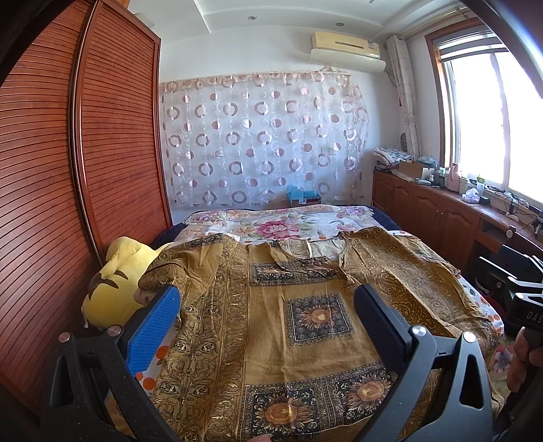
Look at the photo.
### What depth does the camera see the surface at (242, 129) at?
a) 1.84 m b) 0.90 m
a) 1.84 m

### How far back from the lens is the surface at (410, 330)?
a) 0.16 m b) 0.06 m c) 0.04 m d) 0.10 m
b) 0.06 m

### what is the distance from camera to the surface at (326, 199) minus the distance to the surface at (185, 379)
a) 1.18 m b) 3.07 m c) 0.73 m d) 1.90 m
d) 1.90 m

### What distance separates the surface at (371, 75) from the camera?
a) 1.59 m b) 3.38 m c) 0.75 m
a) 1.59 m

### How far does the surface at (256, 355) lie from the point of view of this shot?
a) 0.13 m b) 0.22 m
b) 0.22 m

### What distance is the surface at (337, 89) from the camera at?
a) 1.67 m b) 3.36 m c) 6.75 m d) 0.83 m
a) 1.67 m

